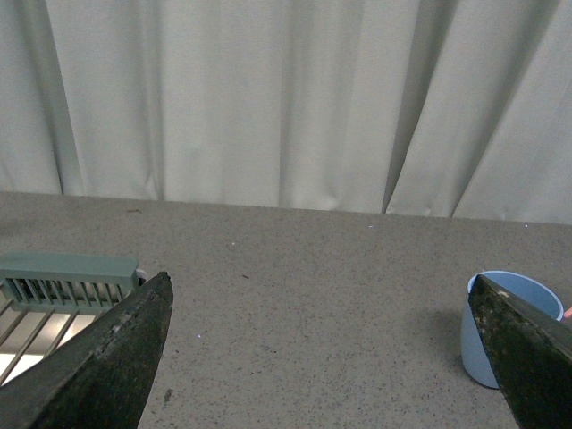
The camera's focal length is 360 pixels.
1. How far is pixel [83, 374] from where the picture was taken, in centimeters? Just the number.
6.4
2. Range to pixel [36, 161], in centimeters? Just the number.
60.3
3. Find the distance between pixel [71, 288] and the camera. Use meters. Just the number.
0.453
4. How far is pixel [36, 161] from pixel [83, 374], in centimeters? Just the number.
67.8
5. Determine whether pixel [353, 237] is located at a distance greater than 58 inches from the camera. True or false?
false
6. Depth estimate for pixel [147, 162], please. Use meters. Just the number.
0.609
